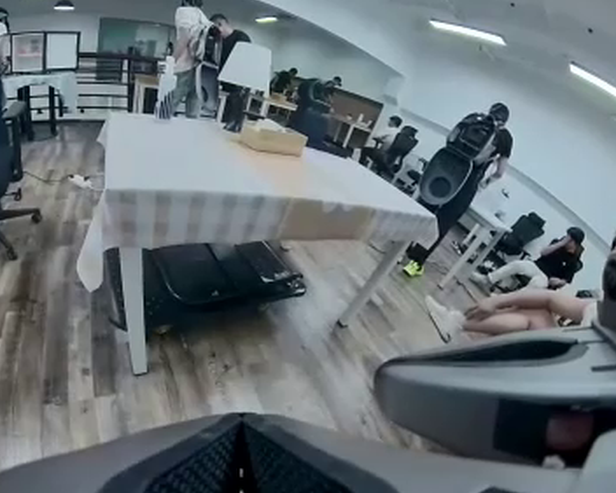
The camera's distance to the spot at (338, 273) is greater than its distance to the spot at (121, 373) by 1.16m.
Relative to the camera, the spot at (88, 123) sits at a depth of 2.57m.
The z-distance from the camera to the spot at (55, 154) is 1.68m.
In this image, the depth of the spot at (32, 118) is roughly 1.92m.
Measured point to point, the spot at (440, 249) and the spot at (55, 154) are 4.35m apart.
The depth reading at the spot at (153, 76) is 2.33m.
